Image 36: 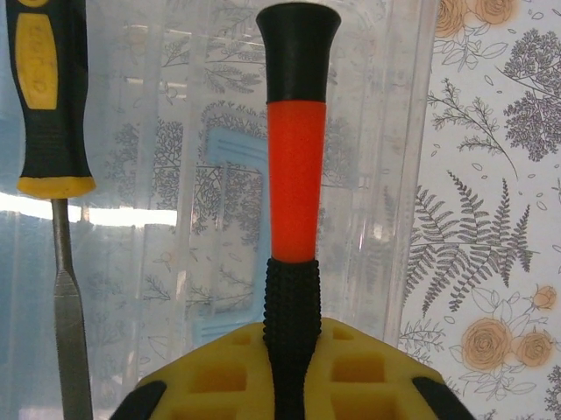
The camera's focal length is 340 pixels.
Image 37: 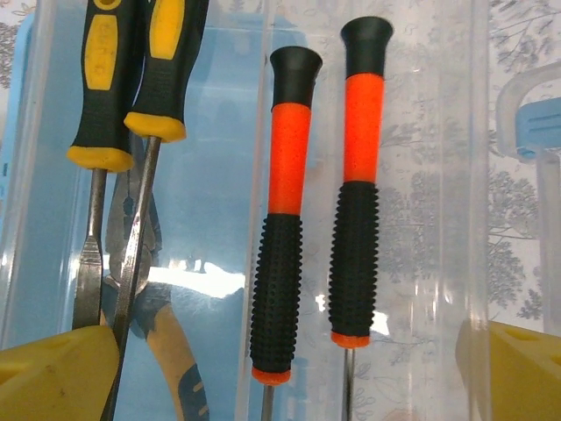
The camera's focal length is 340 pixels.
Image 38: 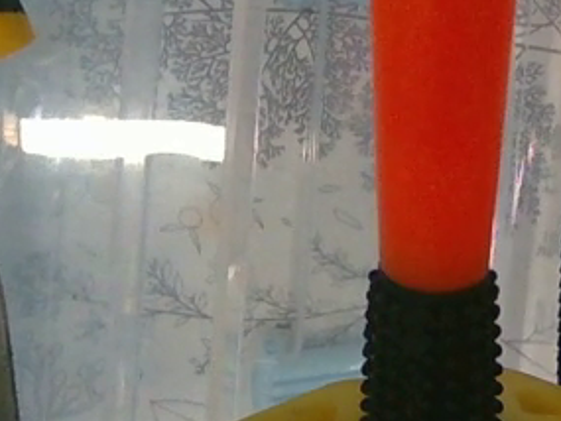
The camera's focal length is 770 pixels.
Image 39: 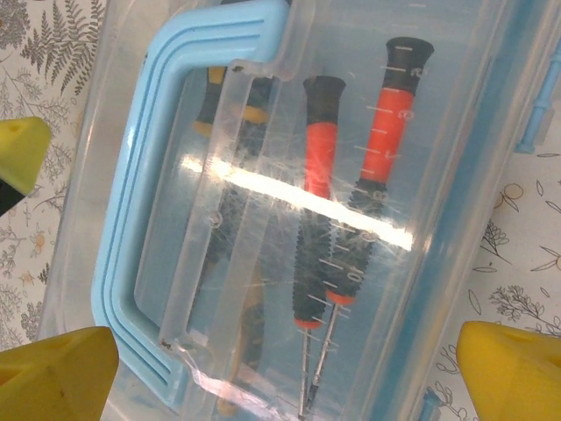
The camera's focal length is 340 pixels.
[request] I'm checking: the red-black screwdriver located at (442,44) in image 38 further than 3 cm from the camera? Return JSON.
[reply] {"answer": true}
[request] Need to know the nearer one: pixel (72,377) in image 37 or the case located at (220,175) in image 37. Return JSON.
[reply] {"answer": "pixel (72,377) in image 37"}
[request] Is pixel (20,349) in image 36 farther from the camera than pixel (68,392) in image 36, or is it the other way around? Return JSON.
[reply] {"answer": "pixel (20,349) in image 36"}
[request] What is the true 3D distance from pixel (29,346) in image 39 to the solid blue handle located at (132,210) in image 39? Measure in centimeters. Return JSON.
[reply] {"answer_cm": 5.7}
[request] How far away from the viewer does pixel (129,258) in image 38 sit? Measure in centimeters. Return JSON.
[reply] {"answer_cm": 21.7}
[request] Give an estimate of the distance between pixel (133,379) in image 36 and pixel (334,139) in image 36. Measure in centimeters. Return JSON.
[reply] {"answer_cm": 19.8}
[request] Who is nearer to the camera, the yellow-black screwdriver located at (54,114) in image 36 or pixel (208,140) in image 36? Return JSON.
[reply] {"answer": "yellow-black screwdriver located at (54,114) in image 36"}
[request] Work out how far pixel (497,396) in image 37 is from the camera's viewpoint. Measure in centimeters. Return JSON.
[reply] {"answer_cm": 7.9}
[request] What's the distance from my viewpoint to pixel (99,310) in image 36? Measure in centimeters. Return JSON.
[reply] {"answer_cm": 20.6}
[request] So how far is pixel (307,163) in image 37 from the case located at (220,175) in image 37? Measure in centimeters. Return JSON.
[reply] {"answer_cm": 6.4}
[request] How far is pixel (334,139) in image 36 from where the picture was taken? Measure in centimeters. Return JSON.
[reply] {"answer_cm": 22.0}
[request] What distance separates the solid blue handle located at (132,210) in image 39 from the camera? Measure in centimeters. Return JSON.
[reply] {"answer_cm": 12.6}
